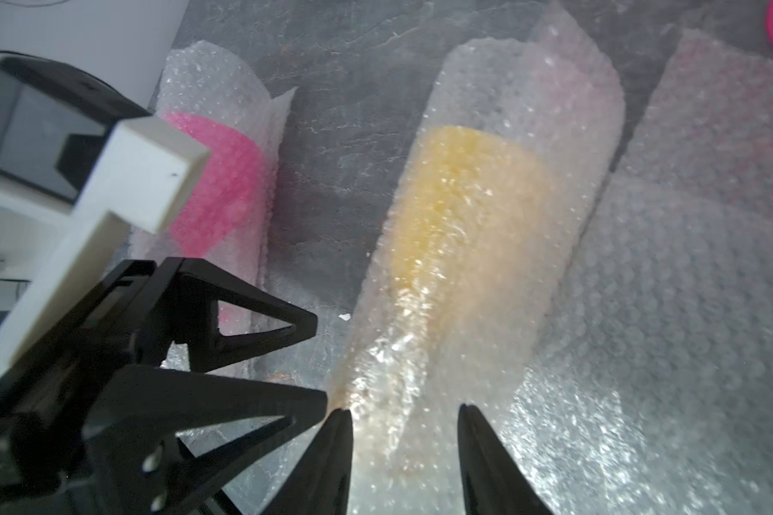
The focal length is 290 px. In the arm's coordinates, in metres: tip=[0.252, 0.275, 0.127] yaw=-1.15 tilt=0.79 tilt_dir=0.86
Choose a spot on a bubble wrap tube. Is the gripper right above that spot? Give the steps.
Bubble wrap tube: at (668, 413)
Where the gripper would land: (473, 375)
Gap right in the picture ≈ 0.102 m
Gap up in the picture ≈ -0.012 m
Picture right, in the arm's axes = (cos(yaw), sin(yaw)) = (cos(-1.15), sin(-1.15)) = (0.408, -0.913)
Picture up, in the arm's axes = (-sin(yaw), cos(yaw)) = (0.913, 0.408)
Move = gap right × picture right + gap up × picture up = 0.102 × (0.408, -0.913) + (-0.012) × (0.913, 0.408) = (0.031, -0.098) m
Goal = tip + move = (0.252, 0.275) + (0.031, -0.098) = (0.283, 0.177) m
Distance to move = √(0.031² + (-0.098)²) = 0.103 m
Lined up (within 0.02 m)? 0.103 ≥ 0.02, so no
